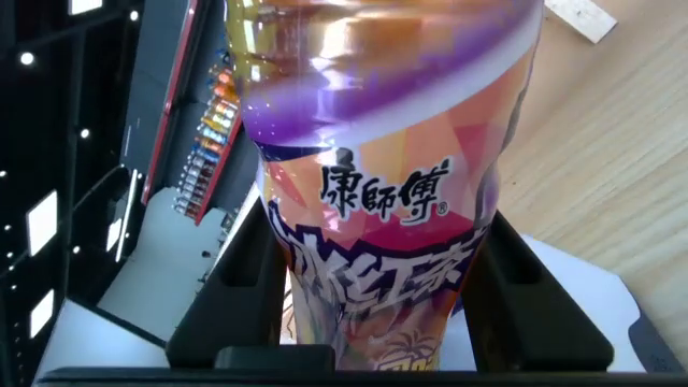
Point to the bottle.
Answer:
[387, 204]

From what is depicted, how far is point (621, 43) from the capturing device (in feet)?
0.822

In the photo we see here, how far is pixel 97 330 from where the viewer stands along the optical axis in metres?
0.644

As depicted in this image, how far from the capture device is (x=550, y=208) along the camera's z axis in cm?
25.0
